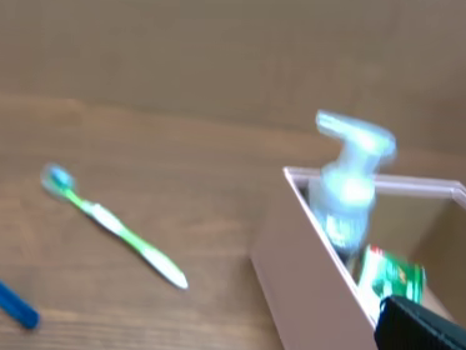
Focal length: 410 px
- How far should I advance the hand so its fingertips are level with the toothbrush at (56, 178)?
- 12.7 inches
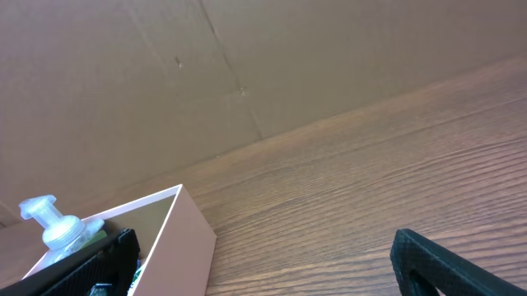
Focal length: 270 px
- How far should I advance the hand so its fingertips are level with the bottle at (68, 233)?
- 7.1 inches
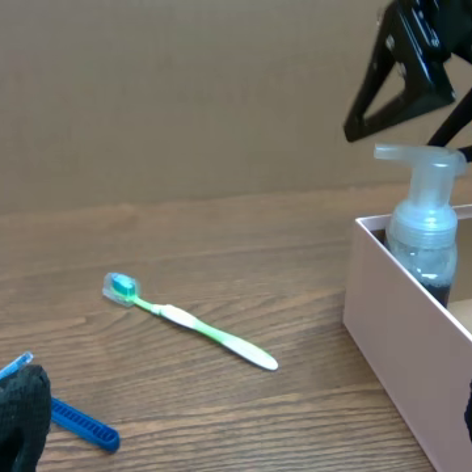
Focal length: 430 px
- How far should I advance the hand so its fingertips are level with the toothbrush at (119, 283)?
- 10.3 inches
